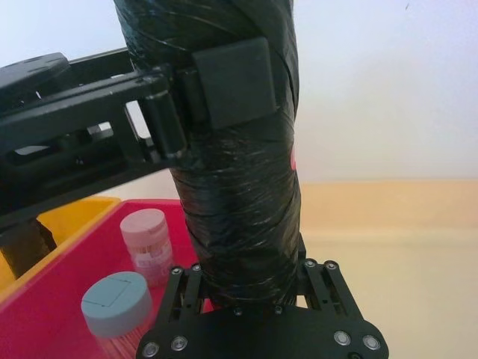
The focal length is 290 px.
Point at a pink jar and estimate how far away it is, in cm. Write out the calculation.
Pixel: (145, 232)
Opposite edges: (139, 210), (159, 284)
Apparent size = sqrt((159 - 139)**2 + (284 - 210)**2) = 77 px
Physical size ~ 9.0 cm
Distance from the camera = focal length * physical size / apparent size = 290 * 9.0 / 77 = 33.9 cm
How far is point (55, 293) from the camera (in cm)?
29.4
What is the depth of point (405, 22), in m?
0.325
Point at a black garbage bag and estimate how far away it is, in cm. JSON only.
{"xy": [240, 192], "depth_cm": 9.4}
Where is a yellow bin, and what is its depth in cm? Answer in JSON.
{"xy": [69, 221], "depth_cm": 44.7}
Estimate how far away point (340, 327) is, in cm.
10.4
